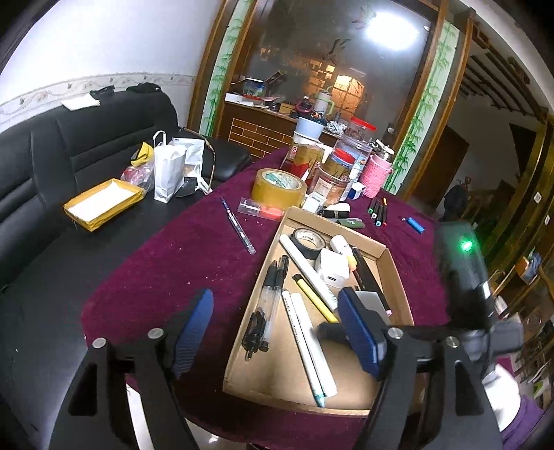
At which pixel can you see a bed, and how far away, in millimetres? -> Not in the image
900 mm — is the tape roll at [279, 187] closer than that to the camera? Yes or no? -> Yes
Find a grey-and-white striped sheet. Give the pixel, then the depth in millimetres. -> Not in view
